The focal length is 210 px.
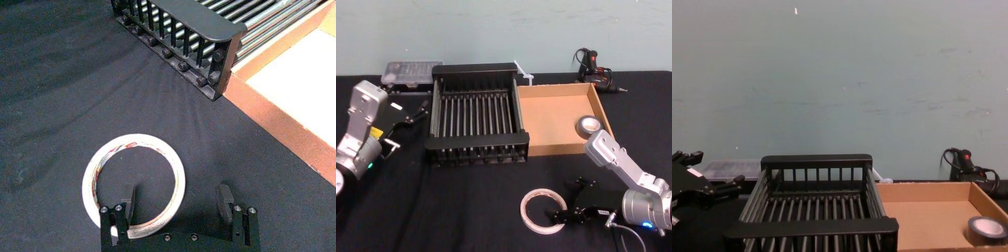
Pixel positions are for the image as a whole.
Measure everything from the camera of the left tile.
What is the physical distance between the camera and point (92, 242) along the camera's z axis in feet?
0.556

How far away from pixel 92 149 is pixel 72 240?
8.3cm

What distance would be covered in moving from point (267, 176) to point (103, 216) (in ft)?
0.482

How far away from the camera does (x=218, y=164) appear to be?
200 mm

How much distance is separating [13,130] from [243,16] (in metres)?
0.332

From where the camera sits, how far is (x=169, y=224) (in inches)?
6.86

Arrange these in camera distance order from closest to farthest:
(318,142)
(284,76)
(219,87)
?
(318,142), (219,87), (284,76)

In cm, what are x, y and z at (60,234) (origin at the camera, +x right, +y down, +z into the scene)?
(-9.2, 8.9, 17.3)

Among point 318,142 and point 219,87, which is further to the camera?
point 219,87

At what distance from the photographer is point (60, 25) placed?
0.324 m

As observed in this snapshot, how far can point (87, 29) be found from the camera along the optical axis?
316 mm

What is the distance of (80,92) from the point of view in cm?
25.2

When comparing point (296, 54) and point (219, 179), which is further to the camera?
point (296, 54)

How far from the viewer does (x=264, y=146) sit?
0.681ft

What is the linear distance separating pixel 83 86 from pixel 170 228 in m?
0.194

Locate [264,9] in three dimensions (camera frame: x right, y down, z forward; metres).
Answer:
(0.144, -0.181, 0.309)

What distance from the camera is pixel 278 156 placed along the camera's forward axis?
0.202 meters
